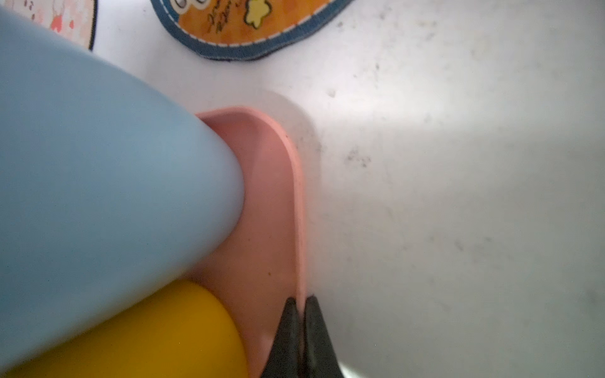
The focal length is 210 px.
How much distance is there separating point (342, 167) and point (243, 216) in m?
0.056

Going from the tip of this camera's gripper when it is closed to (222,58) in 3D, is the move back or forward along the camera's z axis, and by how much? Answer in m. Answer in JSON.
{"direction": "forward", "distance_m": 0.024}

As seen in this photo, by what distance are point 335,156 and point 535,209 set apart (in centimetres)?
7.1

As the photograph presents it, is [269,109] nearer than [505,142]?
No

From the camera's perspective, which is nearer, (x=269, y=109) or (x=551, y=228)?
(x=551, y=228)

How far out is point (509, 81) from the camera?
2.91 inches

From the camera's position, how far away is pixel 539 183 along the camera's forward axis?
71 mm

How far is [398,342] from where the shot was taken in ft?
0.283

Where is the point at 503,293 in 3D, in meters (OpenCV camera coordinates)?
(0.071, 0.035, 0.074)

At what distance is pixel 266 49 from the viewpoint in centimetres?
10.8

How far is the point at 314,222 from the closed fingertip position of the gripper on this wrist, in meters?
0.036

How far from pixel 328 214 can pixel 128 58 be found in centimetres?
17.2

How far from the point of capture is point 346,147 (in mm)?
94

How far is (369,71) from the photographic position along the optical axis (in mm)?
91

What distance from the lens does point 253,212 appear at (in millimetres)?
108

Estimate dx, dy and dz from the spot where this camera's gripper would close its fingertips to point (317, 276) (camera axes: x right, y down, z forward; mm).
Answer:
(7, -12, 4)

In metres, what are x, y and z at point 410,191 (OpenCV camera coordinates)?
(0.044, 0.002, 0.085)

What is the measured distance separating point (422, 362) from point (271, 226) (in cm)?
8.0

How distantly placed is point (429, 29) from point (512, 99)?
38mm

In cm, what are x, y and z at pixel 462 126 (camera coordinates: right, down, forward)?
(6.0, -2.1, 7.9)

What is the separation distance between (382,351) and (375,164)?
0.073 metres

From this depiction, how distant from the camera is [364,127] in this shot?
91 millimetres

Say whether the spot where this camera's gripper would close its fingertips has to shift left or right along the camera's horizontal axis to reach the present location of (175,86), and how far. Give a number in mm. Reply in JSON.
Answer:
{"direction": "left", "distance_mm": 79}

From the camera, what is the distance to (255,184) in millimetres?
108

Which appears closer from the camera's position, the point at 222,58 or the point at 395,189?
the point at 395,189
